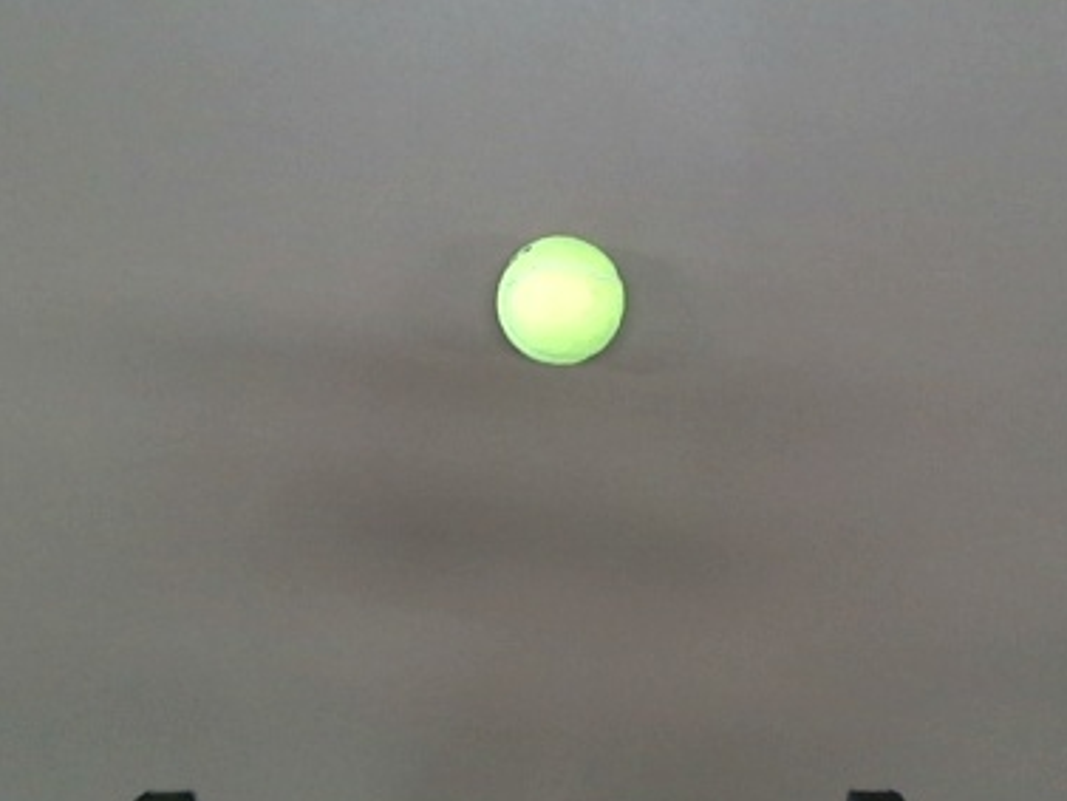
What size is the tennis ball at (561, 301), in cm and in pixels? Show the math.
True size ≈ 6.5 cm
Edges: (561, 236), (561, 363)
Size in the image = 363 - 236 = 127 px
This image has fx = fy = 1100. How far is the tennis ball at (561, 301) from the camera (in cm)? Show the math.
Depth = focal length * true size / size in the image = 1100 * 6.5 / 127 = 56.3 cm
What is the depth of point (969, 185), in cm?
58.4
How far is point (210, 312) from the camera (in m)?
0.591
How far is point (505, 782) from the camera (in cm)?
67.8
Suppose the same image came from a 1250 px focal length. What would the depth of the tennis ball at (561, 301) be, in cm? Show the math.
Depth = focal length * true size / size in the image = 1250 * 6.5 / 127 = 64.0 cm
